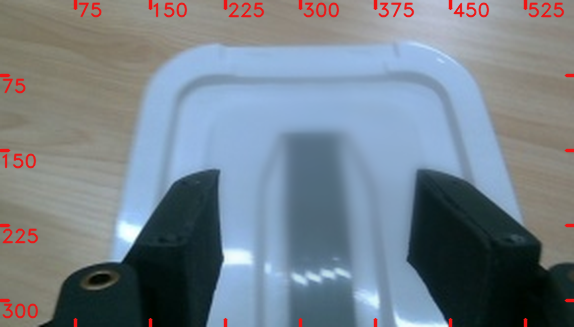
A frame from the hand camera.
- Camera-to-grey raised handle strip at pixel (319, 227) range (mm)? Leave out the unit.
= 181
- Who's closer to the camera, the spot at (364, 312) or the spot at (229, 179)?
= spot at (364, 312)
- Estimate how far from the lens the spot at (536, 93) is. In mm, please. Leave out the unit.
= 225
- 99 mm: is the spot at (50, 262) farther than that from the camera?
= yes
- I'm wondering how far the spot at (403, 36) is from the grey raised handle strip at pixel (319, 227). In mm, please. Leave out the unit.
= 130
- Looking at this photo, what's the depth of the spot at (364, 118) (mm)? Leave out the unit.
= 212
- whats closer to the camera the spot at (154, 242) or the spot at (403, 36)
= spot at (154, 242)
